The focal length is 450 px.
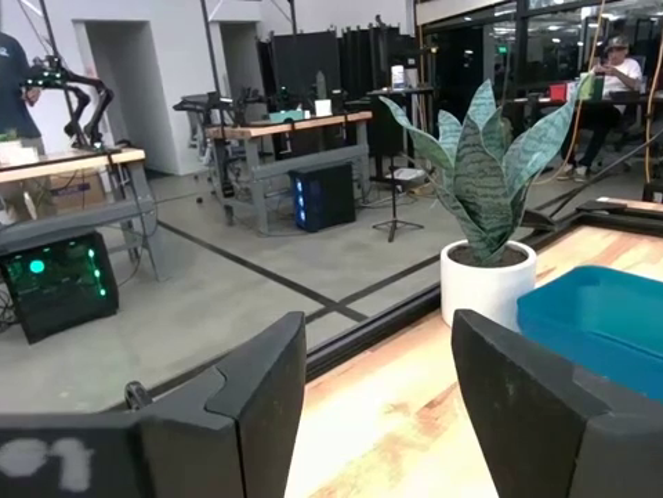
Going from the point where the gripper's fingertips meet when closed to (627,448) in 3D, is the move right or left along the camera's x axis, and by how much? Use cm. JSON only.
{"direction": "right", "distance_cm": 2.1}

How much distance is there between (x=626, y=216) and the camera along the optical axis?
0.71m

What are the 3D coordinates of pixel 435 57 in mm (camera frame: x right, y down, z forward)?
(1083, -1982, 4611)

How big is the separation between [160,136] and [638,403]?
5436 millimetres

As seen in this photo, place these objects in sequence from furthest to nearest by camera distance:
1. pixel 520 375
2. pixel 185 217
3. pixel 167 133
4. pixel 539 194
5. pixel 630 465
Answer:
1. pixel 167 133
2. pixel 185 217
3. pixel 539 194
4. pixel 520 375
5. pixel 630 465

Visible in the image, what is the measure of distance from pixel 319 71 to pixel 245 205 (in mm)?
1267

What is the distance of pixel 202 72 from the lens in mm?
4908

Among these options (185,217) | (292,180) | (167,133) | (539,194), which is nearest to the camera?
(539,194)

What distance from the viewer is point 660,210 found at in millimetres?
703

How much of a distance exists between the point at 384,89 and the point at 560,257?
11.912ft

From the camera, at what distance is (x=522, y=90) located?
424.3cm

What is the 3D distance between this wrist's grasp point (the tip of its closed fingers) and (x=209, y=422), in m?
0.06

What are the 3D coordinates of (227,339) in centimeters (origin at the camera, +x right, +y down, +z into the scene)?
(-50.8, 44.2, 219.2)

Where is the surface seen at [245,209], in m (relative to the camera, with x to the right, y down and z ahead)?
(-0.841, -0.384, 4.409)

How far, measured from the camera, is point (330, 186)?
12.175 ft

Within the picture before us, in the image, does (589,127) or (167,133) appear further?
(167,133)

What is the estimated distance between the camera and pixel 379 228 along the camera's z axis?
3594 mm

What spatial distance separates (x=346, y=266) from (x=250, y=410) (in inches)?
113.06

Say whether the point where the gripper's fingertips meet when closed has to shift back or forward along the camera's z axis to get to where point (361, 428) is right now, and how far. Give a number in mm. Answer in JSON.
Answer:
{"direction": "forward", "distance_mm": 234}

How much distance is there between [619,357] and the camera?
0.31 m

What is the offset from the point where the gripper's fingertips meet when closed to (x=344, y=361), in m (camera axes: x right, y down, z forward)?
(0.000, 0.089, 0.322)

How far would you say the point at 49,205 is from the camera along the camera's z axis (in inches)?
97.48

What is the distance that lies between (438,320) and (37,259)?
2.41 meters

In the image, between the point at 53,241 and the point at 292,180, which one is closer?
the point at 53,241

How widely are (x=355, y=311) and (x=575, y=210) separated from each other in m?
1.66

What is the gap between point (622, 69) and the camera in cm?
328.6

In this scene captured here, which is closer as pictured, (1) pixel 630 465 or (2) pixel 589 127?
(1) pixel 630 465
